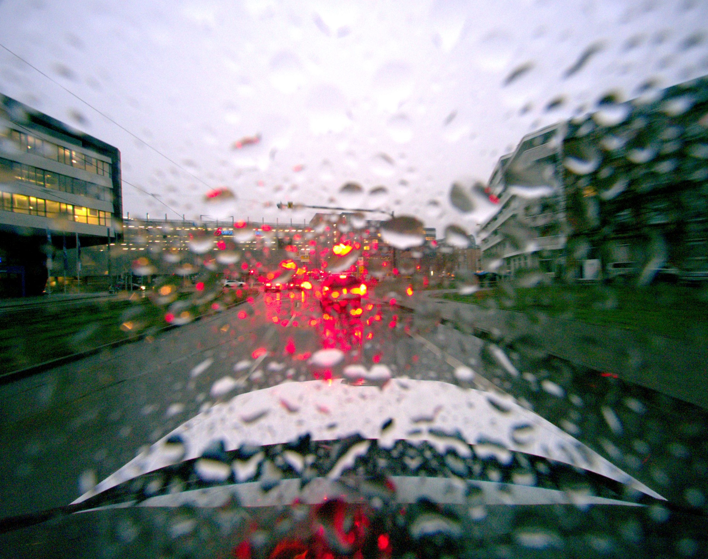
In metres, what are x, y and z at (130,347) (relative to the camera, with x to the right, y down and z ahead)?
(-5.20, 1.56, 6.04)

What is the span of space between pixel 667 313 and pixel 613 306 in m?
1.90

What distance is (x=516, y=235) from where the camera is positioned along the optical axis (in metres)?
39.8

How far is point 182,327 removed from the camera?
8.61 meters

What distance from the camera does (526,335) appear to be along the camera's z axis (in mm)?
6009

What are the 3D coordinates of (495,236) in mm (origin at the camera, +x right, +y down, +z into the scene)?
(27948, -8430, 54234)

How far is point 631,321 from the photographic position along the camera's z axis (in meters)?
6.82

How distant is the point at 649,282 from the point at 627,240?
13.3m

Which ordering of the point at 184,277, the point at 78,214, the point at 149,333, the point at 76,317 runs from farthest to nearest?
the point at 184,277, the point at 78,214, the point at 76,317, the point at 149,333

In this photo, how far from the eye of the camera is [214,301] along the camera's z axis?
1855 centimetres

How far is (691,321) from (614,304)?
3.77 meters

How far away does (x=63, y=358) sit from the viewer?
4962 millimetres

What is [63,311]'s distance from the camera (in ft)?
47.4

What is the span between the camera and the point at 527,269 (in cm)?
3720

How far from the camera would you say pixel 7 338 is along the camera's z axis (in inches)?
277

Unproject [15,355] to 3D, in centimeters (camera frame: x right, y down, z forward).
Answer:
(-673, 150, 519)

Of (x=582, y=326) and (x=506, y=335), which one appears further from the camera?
(x=582, y=326)

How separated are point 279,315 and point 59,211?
4389cm

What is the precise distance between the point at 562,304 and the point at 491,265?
195 feet

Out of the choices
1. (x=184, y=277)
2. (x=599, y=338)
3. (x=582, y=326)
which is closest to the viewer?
(x=599, y=338)

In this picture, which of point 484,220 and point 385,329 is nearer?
point 385,329

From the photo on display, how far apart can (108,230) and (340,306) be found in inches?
1821

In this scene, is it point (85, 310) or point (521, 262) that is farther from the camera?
point (521, 262)
